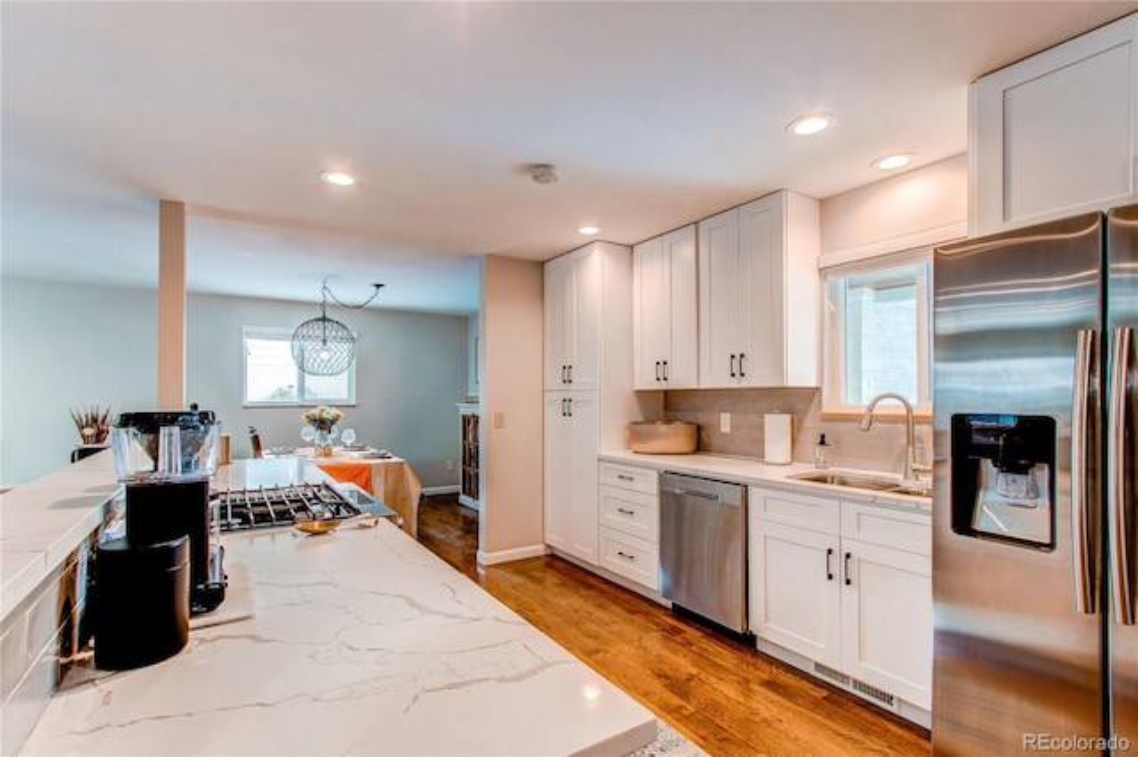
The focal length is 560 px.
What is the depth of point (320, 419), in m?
4.957
